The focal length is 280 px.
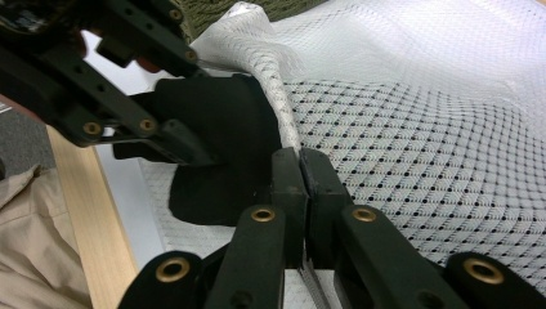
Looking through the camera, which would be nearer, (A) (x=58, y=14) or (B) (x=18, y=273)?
(A) (x=58, y=14)

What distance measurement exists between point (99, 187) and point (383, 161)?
0.237 meters

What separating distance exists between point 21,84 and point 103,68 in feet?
0.731

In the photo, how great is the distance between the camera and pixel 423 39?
1.032 ft

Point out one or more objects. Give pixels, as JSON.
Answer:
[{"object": "mesh bag", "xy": [412, 148]}]

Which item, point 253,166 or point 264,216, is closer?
point 264,216

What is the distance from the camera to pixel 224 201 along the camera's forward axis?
0.159 m

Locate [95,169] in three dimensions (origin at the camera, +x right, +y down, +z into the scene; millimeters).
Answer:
(-163, 14, 258)

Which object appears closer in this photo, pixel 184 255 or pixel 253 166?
pixel 184 255

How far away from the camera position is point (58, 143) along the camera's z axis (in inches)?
10.70

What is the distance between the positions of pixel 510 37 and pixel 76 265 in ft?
1.652

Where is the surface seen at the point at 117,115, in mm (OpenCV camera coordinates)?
(-67, -17, 121)

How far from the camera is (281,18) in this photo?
0.341 metres

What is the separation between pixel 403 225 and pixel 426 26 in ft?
0.882

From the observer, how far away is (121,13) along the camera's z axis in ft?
0.425

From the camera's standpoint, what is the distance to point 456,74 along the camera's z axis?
288 millimetres

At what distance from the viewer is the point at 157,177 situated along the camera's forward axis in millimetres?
235

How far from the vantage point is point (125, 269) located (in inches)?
8.56
